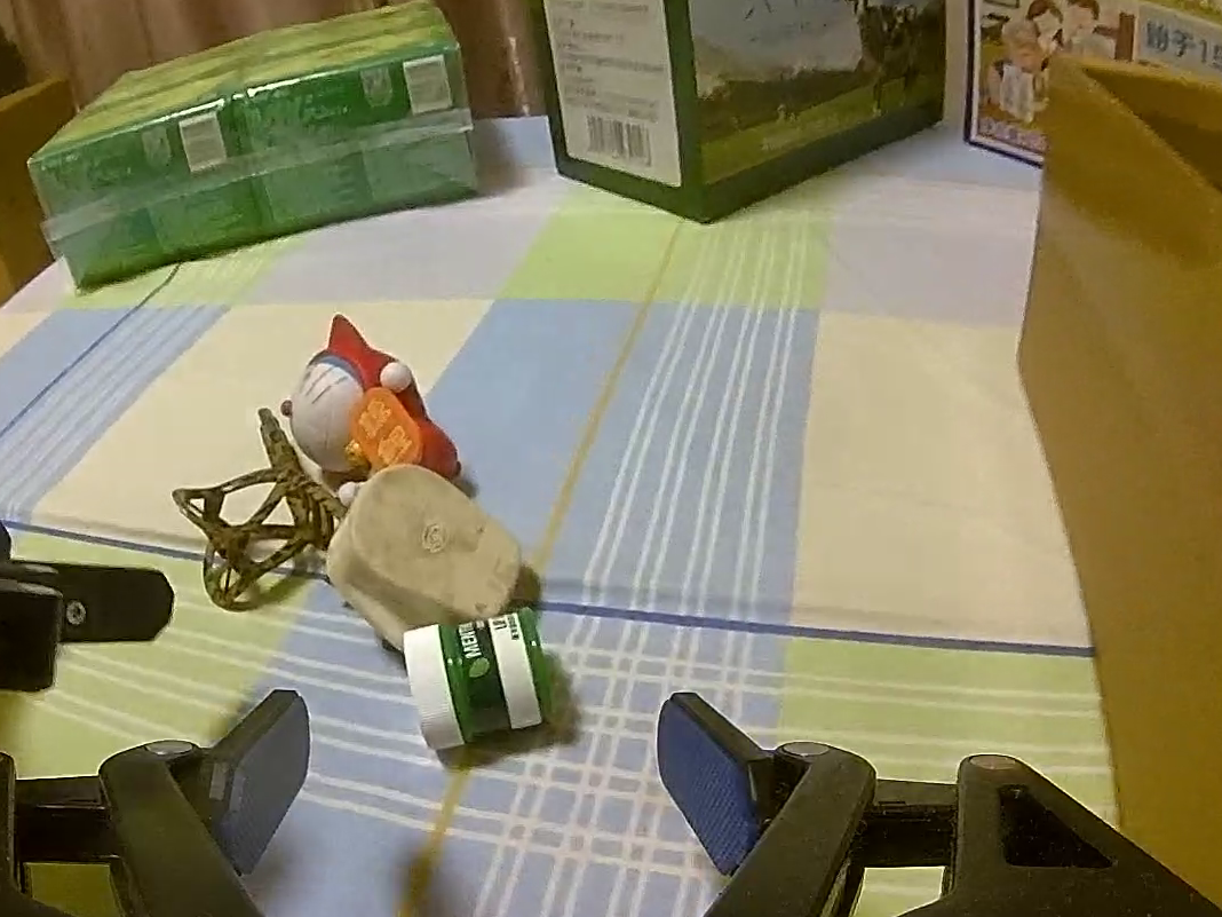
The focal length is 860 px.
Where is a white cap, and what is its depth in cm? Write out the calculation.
Position in the image: (423, 654)
Endpoints: (419, 627), (444, 748)
Size in the image = √((444 − 419)² + (748 − 627)²) = 124 px
Actual size ≈ 3.0 cm
Distance = focal length × actual size / size in the image = 860 × 3.0 / 124 = 20.8 cm
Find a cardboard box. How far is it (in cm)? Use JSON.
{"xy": [735, 4], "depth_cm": 35.5}
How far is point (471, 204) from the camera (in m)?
0.480
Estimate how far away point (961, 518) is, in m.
0.239
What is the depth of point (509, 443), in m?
0.304
